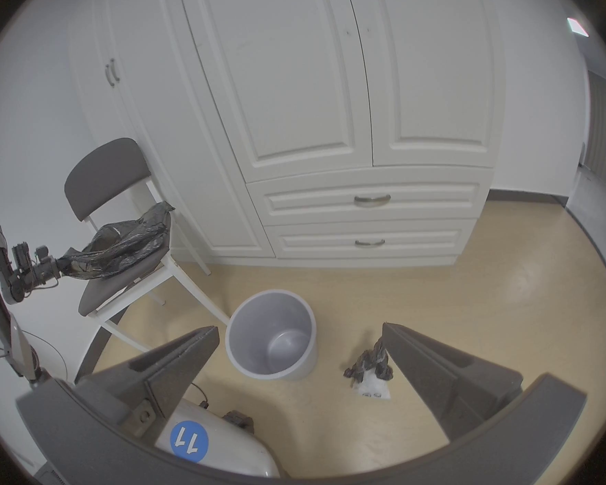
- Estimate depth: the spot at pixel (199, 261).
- Approximately 85.2 cm.
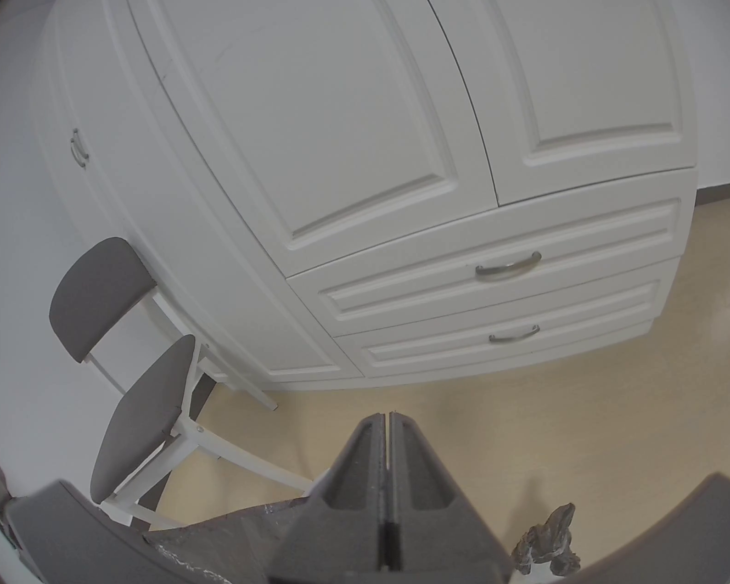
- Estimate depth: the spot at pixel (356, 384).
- Approximately 70.3 cm.
